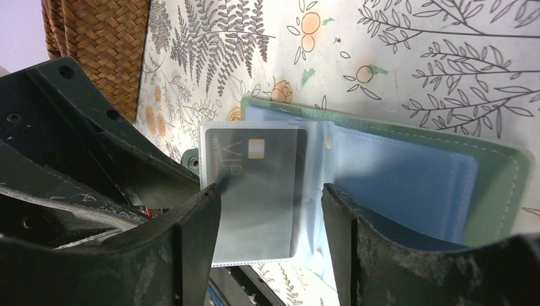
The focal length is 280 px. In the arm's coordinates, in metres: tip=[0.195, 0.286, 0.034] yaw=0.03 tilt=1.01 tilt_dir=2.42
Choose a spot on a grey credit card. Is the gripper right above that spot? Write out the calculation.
Grey credit card: at (255, 156)
Where the gripper would land: (271, 190)
Gap right in the picture: about -0.003 m
Gap up in the picture: about 0.019 m
Picture right, in the arm's axes = (cos(yaw), sin(yaw)) = (cos(0.03), sin(0.03)) = (1.000, 0.030)
Picture up, in the arm's axes = (-sin(yaw), cos(yaw)) = (-0.030, 1.000)
Move = gap right * picture right + gap up * picture up = -0.003 * (1.000, 0.030) + 0.019 * (-0.030, 1.000) = (-0.004, 0.019) m
Goal = tip + move = (0.195, 0.286) + (-0.004, 0.019) = (0.191, 0.305) m
Distance to move = sqrt((-0.004)^2 + 0.019^2) = 0.019 m
Lined up (within 0.02 m)? 0.019 < 0.02, so yes
